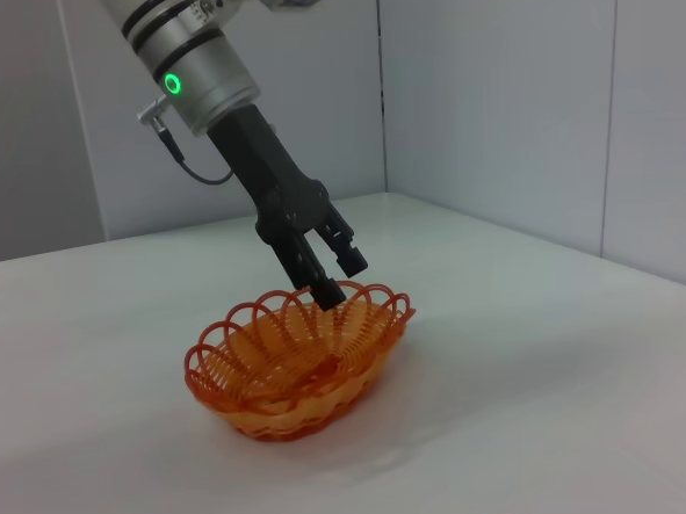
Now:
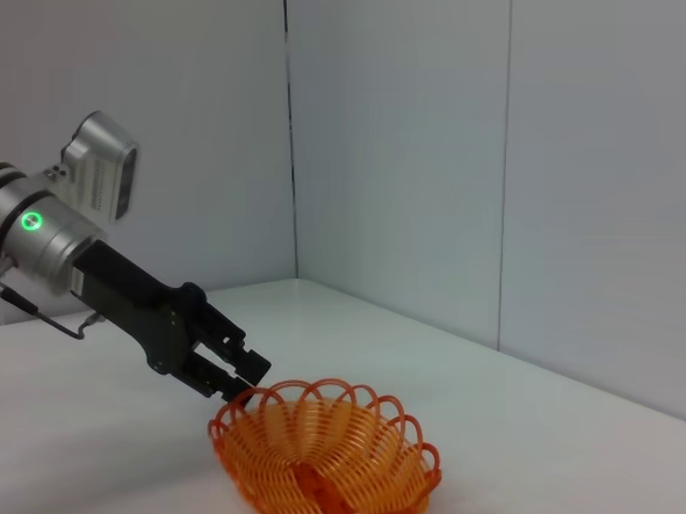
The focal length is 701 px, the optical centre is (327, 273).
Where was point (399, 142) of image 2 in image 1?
[495, 41]
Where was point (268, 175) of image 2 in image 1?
[356, 86]
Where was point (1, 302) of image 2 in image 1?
[106, 219]
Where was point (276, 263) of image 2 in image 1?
[365, 178]
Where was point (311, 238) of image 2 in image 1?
[400, 150]
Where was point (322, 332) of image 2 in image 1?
[414, 243]
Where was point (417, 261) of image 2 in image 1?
[513, 168]
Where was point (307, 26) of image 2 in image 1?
out of view
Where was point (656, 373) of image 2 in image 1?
out of view
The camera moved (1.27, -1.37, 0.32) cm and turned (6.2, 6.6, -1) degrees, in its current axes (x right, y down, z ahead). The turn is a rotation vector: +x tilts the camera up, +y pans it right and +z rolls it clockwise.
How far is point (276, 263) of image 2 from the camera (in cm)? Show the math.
Match in image 1: (365, 178)
Lens distortion: small
Without the rotation = (365, 178) rotated by (-6.2, -6.6, 1) degrees = (285, 254)
Parallax in x = 285 - 276 = 9 px, too small to triangulate
Depth ~ 102.0 cm
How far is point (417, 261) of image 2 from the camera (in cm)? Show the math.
Match in image 1: (513, 168)
Lens distortion: small
Without the rotation = (513, 168) rotated by (-6.2, -6.6, 1) degrees = (428, 249)
Parallax in y = 249 - 261 = -12 px
Pixels from centre = 249 - 273 = -24 px
Depth = (focal length * move down - pixels from centre * move ahead) / parallax = (701 * (-1.37) - (-24) * 0.32) / (-12) = (-960.37 - (-7.68)) / (-12) = -952.69 / (-12) = 79.4 cm
